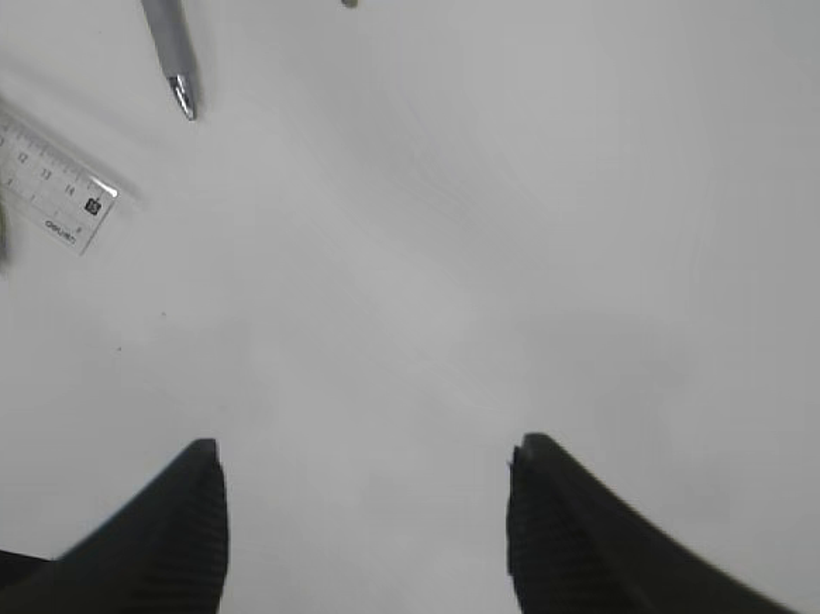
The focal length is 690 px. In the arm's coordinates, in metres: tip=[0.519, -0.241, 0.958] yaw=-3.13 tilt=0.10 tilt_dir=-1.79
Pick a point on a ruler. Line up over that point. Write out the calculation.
Ruler: pixel (41, 183)
Spot straight below the gripper: (348, 240)
Gap right in the image: about -0.112 m
Gap up in the image: about 0.025 m
Image right, in the arm's axes = (cos(yaw), sin(yaw)) = (cos(-3.13), sin(-3.13)) = (-1.000, -0.012)
Image up, in the arm's axes = (-sin(yaw), cos(yaw)) = (0.012, -1.000)
Move = gap right * image right + gap up * image up = -0.112 * (-1.000, -0.012) + 0.025 * (0.012, -1.000) = (0.112, -0.024) m
Goal = tip + move = (0.519, -0.241) + (0.112, -0.024) = (0.631, -0.265) m
Distance to move = sqrt(0.112^2 + (-0.024)^2) = 0.115 m
Lined up before the move (within 0.02 m)? 0.115 >= 0.02, so no
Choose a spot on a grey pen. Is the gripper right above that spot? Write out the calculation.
Grey pen: pixel (176, 45)
Spot straight below the gripper: (348, 240)
Gap right in the image: about -0.061 m
Gap up in the image: about 0.073 m
Image right, in the arm's axes = (cos(yaw), sin(yaw)) = (cos(-3.13), sin(-3.13)) = (-1.000, -0.012)
Image up, in the arm's axes = (-sin(yaw), cos(yaw)) = (0.012, -1.000)
Move = gap right * image right + gap up * image up = -0.061 * (-1.000, -0.012) + 0.073 * (0.012, -1.000) = (0.062, -0.072) m
Goal = tip + move = (0.519, -0.241) + (0.062, -0.072) = (0.581, -0.313) m
Distance to move = sqrt(0.062^2 + (-0.072)^2) = 0.095 m
Lined up (within 0.02 m)? 0.095 >= 0.02, so no
